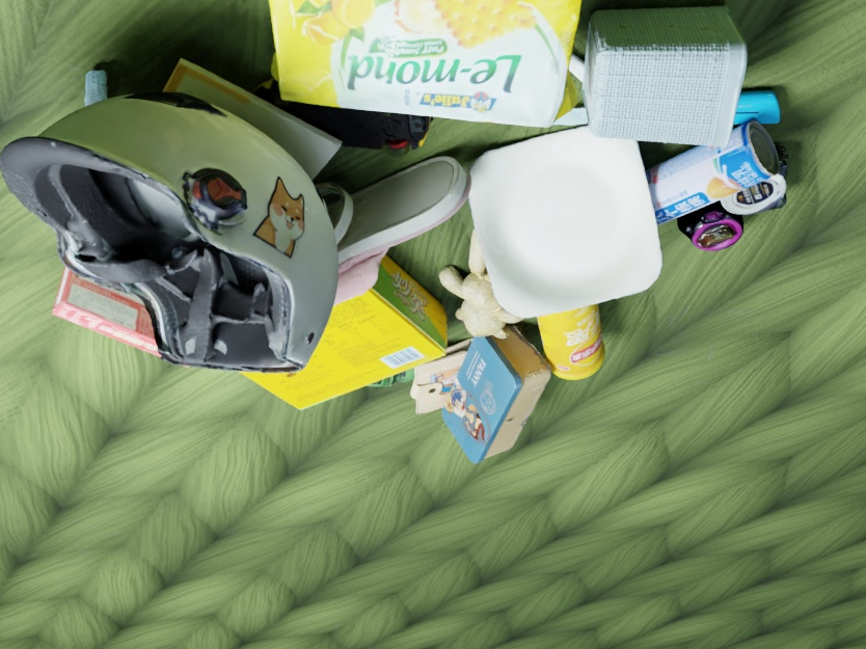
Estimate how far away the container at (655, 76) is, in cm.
75.8
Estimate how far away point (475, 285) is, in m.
0.965
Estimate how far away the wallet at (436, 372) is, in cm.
115.3
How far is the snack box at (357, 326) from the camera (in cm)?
103.2
